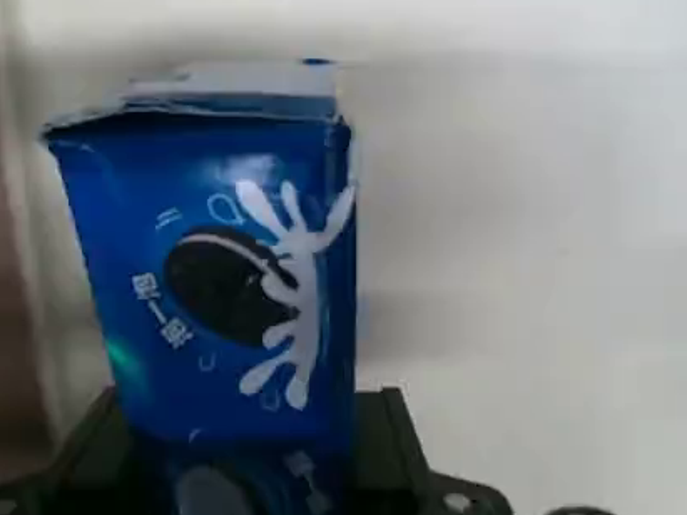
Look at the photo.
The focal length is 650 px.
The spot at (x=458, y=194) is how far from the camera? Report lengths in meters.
Approx. 0.219 meters.
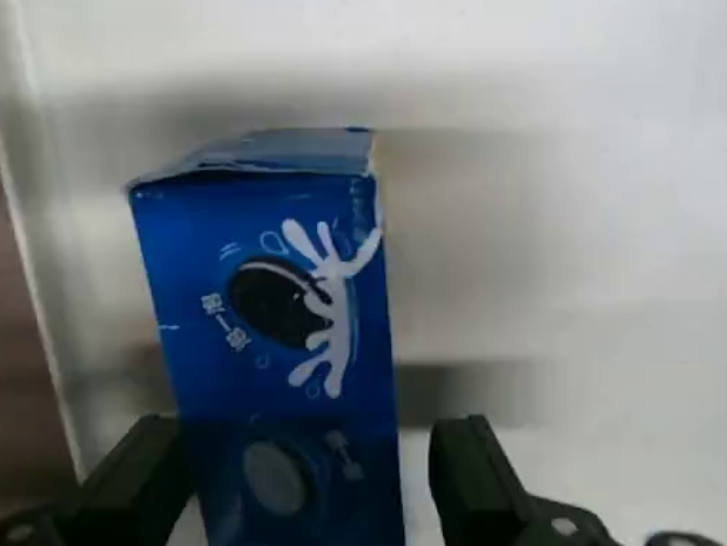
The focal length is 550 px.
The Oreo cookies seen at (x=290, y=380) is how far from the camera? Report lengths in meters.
Approx. 0.123 meters.
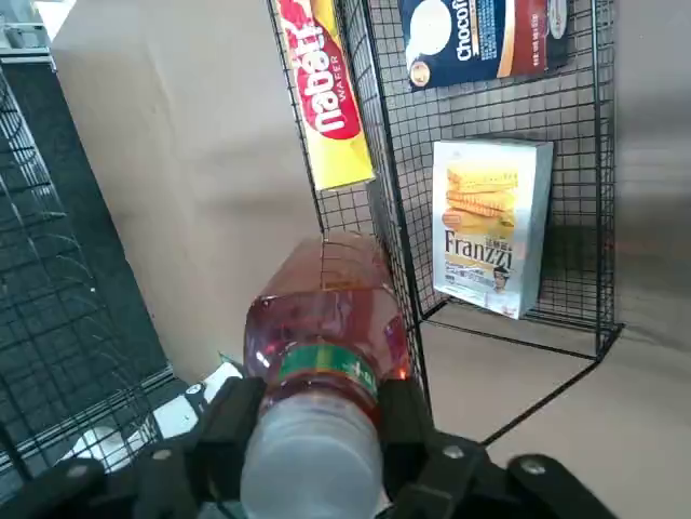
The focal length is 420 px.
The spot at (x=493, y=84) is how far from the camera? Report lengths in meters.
Approx. 0.376 meters.
